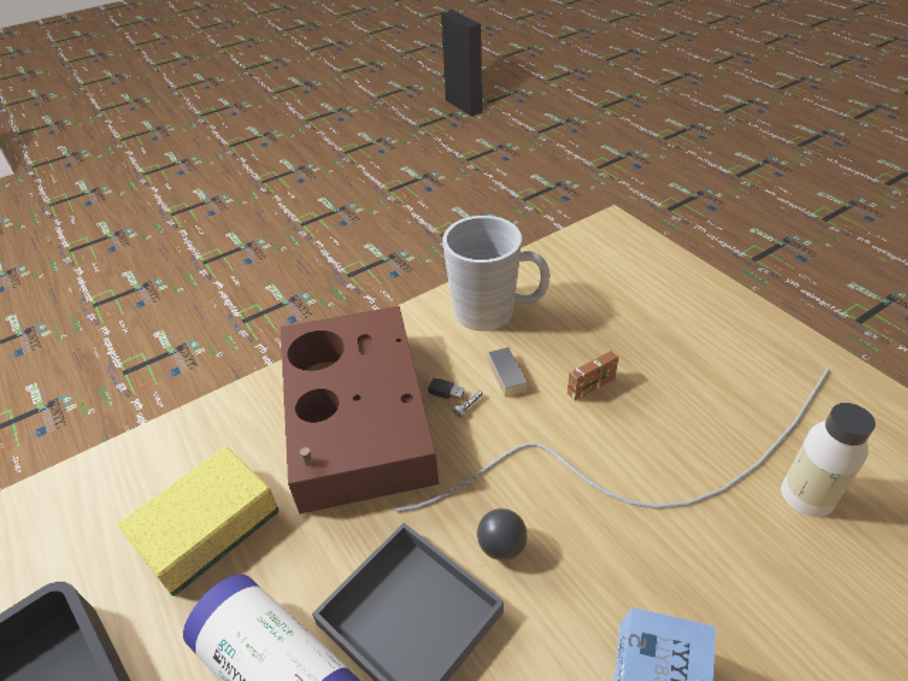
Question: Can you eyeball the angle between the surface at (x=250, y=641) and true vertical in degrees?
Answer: Roughly 84°.

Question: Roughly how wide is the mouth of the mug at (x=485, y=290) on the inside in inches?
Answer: Roughly 2.8 inches.

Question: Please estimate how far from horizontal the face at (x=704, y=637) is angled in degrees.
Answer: Roughly 16°.

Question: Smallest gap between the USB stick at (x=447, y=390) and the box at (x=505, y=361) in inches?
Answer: Roughly 1.4 inches.

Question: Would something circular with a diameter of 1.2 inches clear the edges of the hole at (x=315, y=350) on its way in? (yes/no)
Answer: Yes.

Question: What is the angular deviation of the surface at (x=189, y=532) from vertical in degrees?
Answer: Roughly 90°.

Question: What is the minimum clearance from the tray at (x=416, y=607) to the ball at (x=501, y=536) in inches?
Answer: Roughly 0.8 inches.

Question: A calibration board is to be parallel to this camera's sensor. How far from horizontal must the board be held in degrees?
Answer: Roughly 45°.

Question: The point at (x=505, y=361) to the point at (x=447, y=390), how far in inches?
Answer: Roughly 2.6 inches.

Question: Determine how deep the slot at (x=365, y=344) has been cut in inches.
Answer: Roughly 0.2 inches.

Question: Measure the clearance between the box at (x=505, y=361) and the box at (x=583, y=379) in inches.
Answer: Roughly 1.5 inches.

